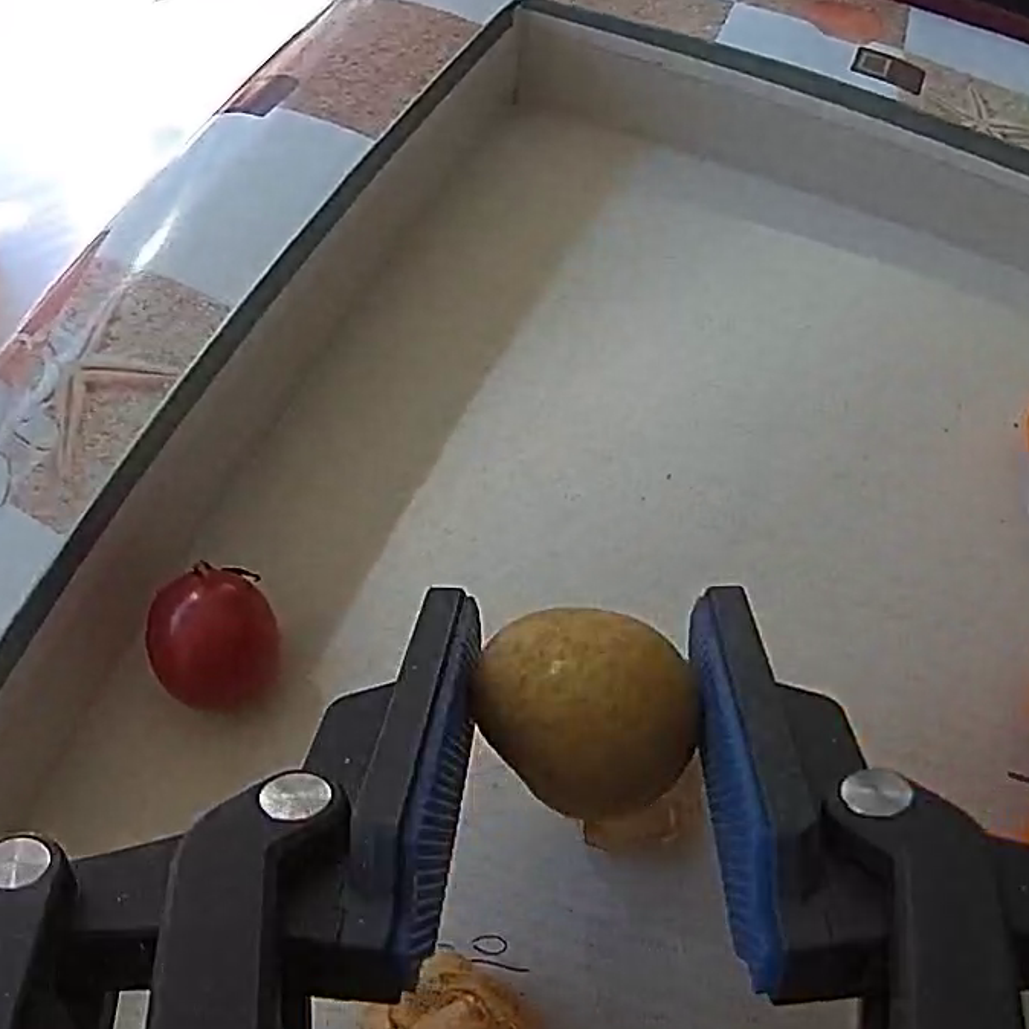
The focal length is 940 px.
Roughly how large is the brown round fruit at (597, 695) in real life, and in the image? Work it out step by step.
Real size: about 2.4 cm
Endpoints: (519, 774), (660, 634)
Size in the image = sqrt((660 - 519)^2 + (774 - 634)^2) = 199 px
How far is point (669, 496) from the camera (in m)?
0.18
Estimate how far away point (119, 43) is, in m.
1.21
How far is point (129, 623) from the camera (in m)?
0.15
